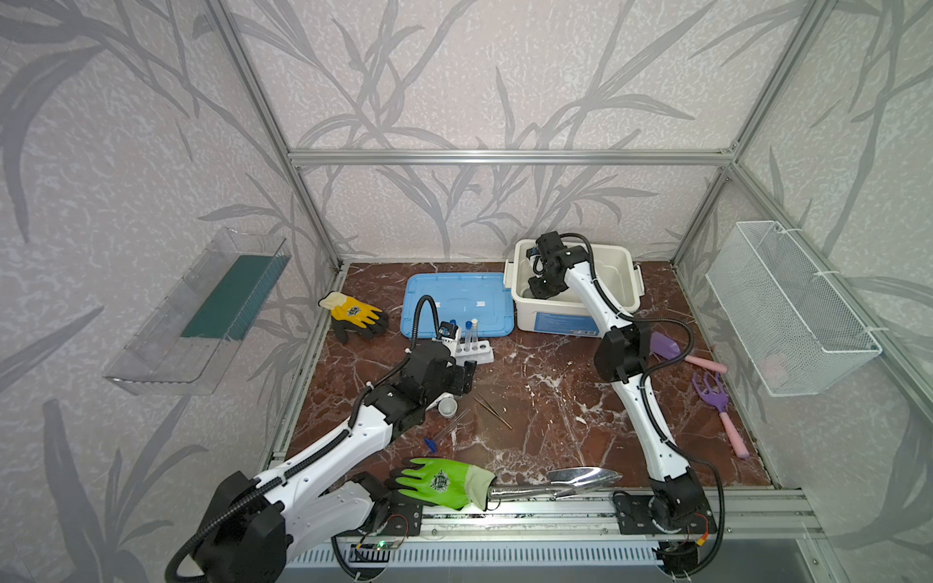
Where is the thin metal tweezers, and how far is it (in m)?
(489, 407), 0.903 m
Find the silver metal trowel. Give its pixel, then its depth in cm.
(561, 482), 80.0 cm
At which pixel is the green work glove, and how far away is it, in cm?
(457, 485), 78.6 cm
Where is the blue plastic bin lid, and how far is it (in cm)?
(487, 299), 113.5 cm
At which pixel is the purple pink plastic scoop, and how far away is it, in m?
(668, 349), 1.019 m
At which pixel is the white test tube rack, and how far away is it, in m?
(480, 351), 0.973 m
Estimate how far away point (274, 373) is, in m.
0.950
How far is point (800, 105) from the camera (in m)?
0.793
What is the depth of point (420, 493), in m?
0.768
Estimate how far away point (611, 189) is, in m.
1.083
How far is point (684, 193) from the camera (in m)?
1.096
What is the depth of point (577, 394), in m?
0.941
